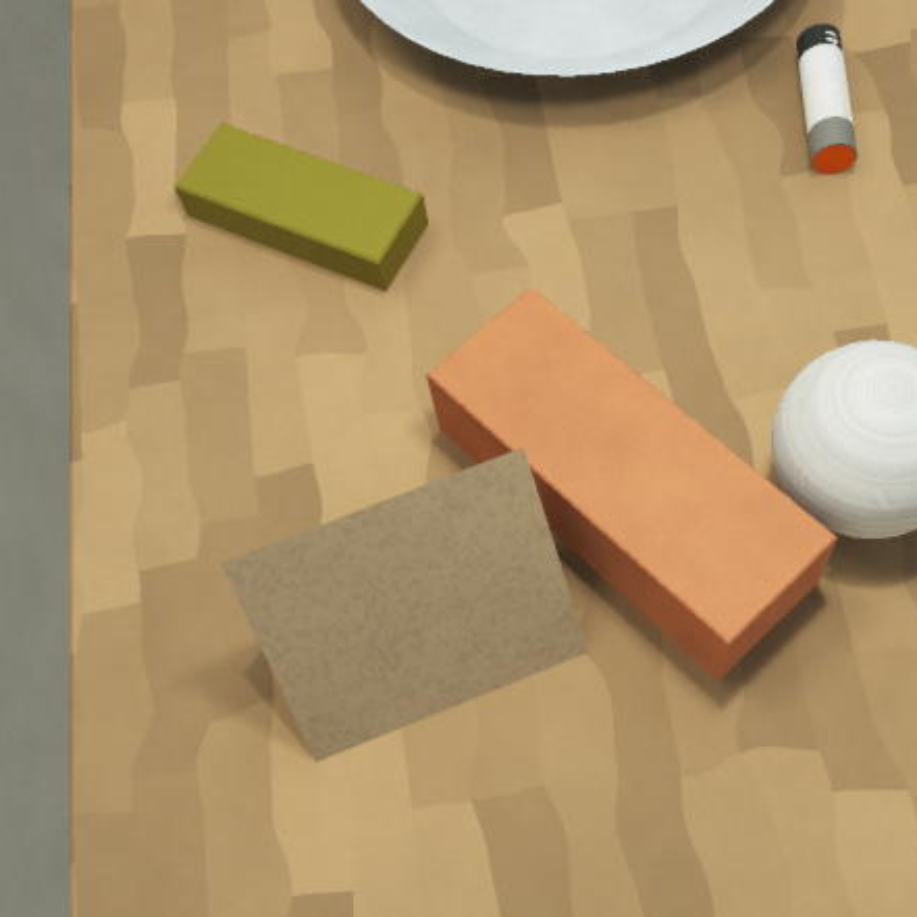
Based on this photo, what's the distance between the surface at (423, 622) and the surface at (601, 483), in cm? 8
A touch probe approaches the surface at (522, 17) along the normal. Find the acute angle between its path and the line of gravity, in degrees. 0
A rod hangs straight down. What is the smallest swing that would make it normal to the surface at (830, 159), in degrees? 90
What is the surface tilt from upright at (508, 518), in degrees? 38
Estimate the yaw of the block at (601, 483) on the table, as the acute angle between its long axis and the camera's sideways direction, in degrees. 47
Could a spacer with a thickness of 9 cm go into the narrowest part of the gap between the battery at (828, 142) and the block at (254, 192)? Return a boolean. True
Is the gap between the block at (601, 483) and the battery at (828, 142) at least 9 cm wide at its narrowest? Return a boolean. True
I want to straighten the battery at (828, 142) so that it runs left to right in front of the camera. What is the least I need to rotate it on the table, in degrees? 89
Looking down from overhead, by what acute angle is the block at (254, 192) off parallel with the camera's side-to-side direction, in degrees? 28
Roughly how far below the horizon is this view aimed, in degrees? 61
